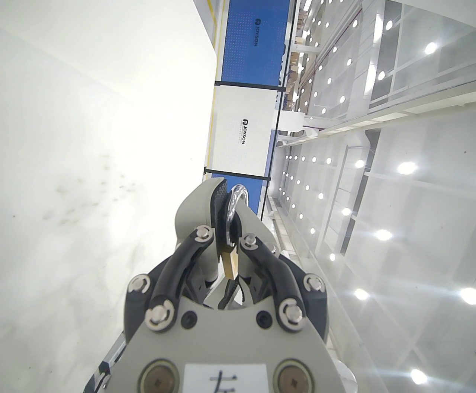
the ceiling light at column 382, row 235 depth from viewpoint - 4.016 m
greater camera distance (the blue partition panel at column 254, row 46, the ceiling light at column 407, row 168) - the ceiling light
